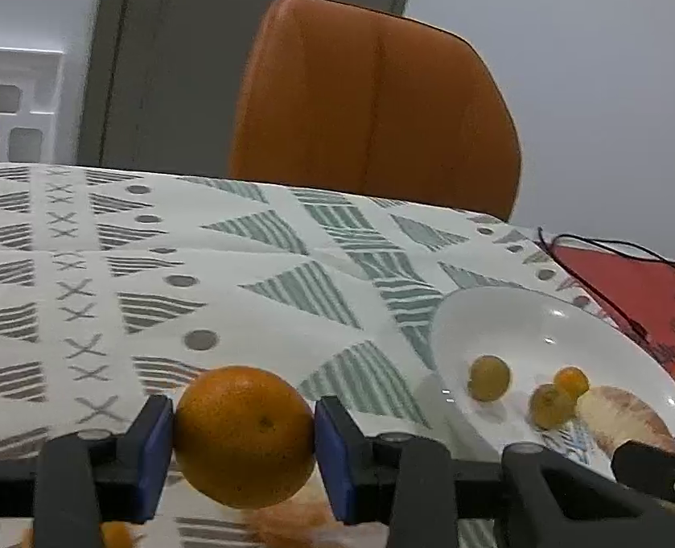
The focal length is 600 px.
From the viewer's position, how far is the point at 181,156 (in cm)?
167.9

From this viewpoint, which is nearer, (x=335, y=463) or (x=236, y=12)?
(x=335, y=463)

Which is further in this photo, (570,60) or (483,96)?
(570,60)

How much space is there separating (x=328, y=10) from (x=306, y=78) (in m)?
0.121

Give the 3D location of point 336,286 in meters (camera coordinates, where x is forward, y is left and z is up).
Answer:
(0.400, 0.000, -0.008)

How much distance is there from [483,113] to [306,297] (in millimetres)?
595

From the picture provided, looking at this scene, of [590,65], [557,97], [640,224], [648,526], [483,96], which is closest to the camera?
[648,526]

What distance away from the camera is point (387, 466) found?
106mm

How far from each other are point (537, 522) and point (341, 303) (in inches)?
12.29

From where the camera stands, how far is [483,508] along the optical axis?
97mm

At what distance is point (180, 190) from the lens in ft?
1.511

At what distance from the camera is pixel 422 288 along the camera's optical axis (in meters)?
0.431

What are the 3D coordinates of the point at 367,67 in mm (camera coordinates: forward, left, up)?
(790, -46, 283)

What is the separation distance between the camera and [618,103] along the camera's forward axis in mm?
1032

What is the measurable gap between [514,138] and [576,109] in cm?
37.4

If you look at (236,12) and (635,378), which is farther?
(236,12)

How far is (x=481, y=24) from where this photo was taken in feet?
4.558

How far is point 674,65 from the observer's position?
0.903 meters

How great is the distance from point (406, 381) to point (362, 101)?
1.801ft

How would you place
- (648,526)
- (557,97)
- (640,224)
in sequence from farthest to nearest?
(557,97)
(640,224)
(648,526)

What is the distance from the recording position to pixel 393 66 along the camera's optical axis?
0.816 metres

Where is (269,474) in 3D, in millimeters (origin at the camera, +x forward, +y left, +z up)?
(128, 14, -45)

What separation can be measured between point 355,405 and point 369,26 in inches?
25.34
